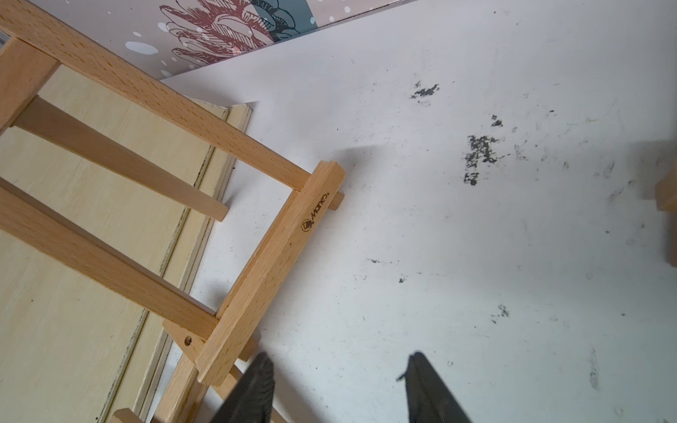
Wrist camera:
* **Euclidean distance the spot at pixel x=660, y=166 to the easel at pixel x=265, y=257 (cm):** 29.5
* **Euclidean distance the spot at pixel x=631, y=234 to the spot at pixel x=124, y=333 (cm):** 47.0
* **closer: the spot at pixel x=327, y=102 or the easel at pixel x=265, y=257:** easel at pixel x=265, y=257
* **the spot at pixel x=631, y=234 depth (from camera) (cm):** 20.0
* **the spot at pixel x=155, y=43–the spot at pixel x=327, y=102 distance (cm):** 42.0
